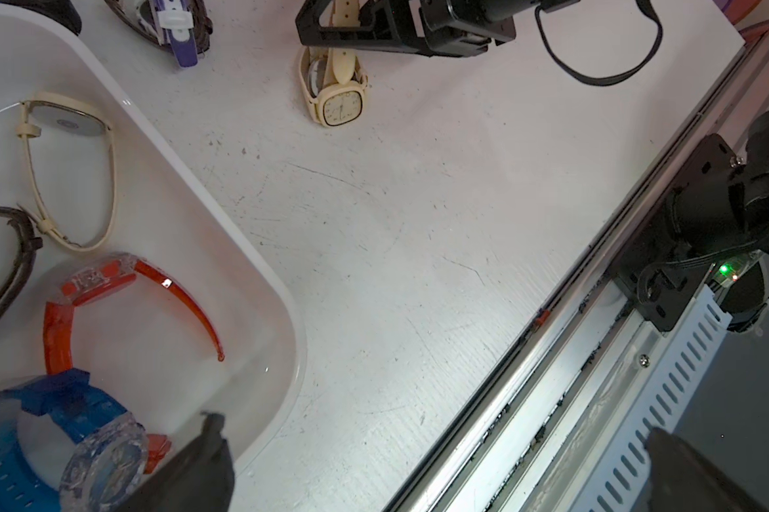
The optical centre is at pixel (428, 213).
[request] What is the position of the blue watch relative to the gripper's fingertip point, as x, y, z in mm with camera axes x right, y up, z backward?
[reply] (-148, -61, -100)
